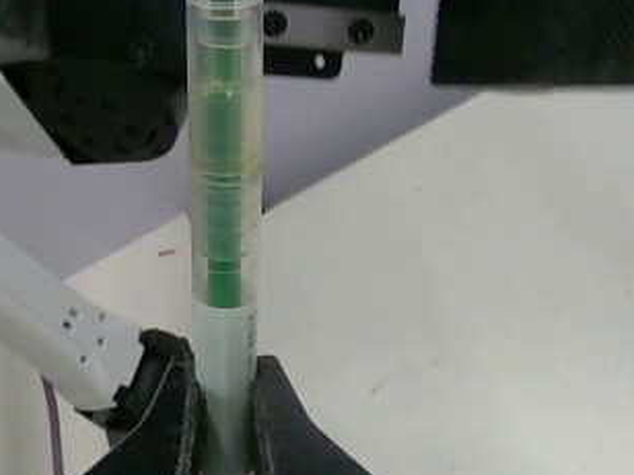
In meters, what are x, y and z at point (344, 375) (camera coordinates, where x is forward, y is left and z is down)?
(0.694, -0.023, 0.118)

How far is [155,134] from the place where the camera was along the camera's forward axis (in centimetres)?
31.1

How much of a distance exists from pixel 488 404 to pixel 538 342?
63 mm

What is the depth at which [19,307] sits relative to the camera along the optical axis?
19.85 inches

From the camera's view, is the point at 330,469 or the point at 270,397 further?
the point at 270,397

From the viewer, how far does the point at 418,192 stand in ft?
2.60

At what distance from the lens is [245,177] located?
107mm

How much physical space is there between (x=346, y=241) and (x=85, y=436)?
0.31 meters

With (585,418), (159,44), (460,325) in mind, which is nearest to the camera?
(159,44)

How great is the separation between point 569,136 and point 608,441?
0.30 metres

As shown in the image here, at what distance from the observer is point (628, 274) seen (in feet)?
2.12

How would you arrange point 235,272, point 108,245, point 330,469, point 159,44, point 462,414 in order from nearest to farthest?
point 330,469 < point 235,272 < point 159,44 < point 462,414 < point 108,245

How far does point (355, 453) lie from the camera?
25.28 inches

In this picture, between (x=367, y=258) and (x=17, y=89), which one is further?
(x=367, y=258)

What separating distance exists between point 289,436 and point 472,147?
723 mm

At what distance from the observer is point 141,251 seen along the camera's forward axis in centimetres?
89.1

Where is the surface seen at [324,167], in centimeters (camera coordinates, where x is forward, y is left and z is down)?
(90.6, -0.6, -7.7)

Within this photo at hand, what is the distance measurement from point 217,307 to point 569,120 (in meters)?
0.71

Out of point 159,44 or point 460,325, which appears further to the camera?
point 460,325

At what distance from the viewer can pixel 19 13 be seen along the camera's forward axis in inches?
4.63

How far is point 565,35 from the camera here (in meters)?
0.14

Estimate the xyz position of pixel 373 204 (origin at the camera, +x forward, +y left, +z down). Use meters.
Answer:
(0.805, -0.054, -0.032)

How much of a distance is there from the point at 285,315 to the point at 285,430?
0.66 metres
